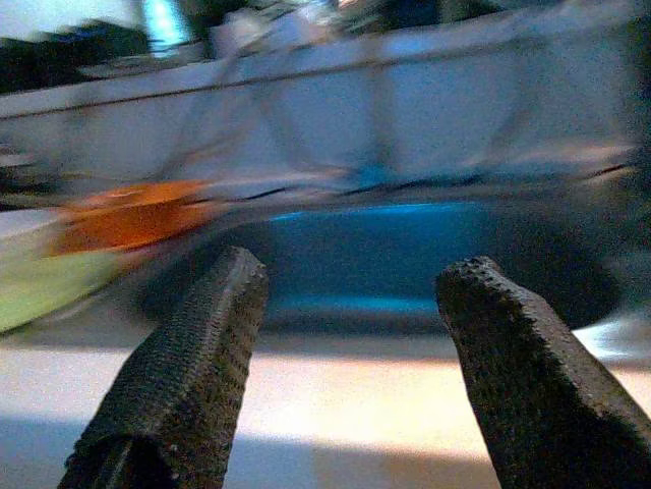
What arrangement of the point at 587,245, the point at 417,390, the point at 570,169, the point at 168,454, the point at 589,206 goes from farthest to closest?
the point at 570,169, the point at 589,206, the point at 587,245, the point at 417,390, the point at 168,454

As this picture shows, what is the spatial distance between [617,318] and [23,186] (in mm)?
936

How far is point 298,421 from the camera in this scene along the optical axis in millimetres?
197

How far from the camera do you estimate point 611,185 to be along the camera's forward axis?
534 mm

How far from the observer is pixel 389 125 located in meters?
0.62

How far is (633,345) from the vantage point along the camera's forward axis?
22.4 centimetres

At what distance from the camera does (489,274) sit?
0.09 meters

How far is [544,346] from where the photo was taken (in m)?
0.06

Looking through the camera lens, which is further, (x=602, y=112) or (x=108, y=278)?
(x=602, y=112)

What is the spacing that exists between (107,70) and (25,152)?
9.54 inches

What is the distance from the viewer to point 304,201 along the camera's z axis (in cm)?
67.2

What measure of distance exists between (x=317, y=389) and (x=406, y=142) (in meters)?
0.49

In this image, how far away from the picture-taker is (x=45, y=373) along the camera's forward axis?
0.878 feet

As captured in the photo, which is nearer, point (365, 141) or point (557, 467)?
point (557, 467)

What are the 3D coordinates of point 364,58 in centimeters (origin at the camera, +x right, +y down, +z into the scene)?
(5.8, -25.7, 58.7)

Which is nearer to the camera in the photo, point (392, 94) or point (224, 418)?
point (224, 418)

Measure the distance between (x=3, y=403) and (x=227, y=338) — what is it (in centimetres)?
25.7

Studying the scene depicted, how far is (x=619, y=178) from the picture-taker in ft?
1.79

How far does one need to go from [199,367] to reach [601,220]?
48.9 centimetres

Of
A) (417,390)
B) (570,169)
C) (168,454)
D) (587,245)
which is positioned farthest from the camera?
(570,169)

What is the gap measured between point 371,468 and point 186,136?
0.66 m

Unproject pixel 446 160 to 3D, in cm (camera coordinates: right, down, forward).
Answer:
(18.7, -11.8, 62.6)

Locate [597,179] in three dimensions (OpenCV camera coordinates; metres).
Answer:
(0.384, -0.081, 0.569)
